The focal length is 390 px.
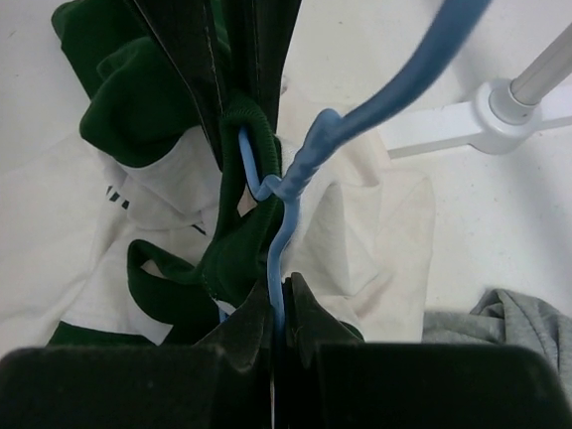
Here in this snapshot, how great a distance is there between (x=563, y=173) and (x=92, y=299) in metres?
0.368

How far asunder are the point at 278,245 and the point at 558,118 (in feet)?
1.081

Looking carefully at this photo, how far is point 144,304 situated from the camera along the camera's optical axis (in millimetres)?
206

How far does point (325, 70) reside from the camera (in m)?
0.342

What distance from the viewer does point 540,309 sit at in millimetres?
256

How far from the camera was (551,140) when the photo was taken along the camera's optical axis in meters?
0.334

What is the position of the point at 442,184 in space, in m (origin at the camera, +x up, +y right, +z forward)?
(0.024, 0.124, 0.310)

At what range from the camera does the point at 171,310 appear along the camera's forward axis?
0.668 feet

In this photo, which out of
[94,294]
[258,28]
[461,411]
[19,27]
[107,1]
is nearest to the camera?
[461,411]

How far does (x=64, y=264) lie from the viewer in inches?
9.91

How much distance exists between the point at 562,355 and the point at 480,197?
0.408ft

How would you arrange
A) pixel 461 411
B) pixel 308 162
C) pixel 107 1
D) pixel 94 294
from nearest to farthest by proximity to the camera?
pixel 461 411 → pixel 308 162 → pixel 94 294 → pixel 107 1

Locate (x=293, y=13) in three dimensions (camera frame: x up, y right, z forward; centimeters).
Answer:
(5.2, 0.2, 10.1)

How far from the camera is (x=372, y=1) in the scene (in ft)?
1.240

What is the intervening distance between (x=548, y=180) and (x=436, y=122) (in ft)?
0.352

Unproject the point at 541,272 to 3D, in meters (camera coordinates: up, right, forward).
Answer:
(-0.043, 0.190, 0.288)

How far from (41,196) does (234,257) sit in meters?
0.207

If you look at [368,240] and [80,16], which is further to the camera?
[80,16]

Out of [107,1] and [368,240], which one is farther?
[107,1]

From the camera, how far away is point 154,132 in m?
0.165

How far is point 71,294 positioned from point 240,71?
19.7 cm

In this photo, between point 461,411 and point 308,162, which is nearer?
point 461,411

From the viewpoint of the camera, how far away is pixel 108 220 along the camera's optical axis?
0.264 metres
